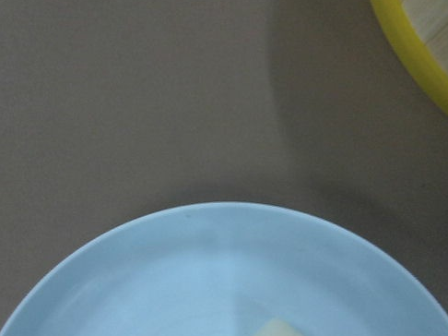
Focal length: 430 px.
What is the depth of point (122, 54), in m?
0.175
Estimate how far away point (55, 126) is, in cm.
17.3
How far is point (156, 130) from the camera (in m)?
0.173
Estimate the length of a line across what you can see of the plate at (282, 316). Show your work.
Actual size ≈ 15.0 cm
Edges: (11, 316), (446, 316)
Size in the image = 446 - 11 = 435 px
